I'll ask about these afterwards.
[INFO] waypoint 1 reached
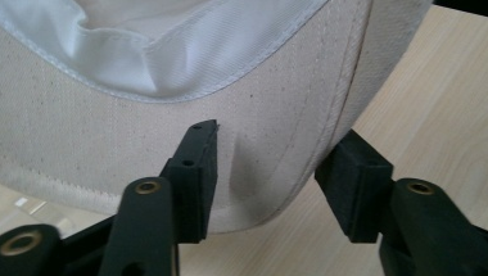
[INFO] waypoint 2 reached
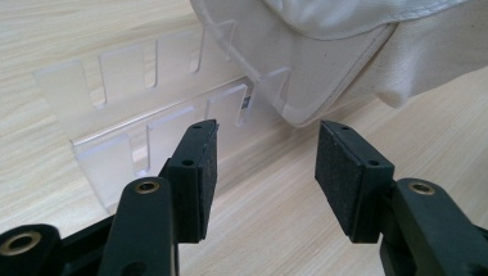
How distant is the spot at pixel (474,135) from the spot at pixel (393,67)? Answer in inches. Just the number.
8.4
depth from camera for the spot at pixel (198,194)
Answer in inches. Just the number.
3.2
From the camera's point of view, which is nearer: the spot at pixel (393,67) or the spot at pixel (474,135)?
spot at pixel (393,67)
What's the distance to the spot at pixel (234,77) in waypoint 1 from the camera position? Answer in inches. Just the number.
5.1
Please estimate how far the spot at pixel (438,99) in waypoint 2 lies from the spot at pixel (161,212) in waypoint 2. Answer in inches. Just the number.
13.9
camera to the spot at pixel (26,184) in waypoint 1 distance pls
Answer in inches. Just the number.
6.4
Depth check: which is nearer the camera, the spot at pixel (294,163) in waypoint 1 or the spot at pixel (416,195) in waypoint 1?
spot at pixel (416,195) in waypoint 1
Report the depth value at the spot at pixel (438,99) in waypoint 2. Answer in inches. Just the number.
12.4
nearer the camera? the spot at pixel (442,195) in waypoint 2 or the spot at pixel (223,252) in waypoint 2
spot at pixel (442,195) in waypoint 2
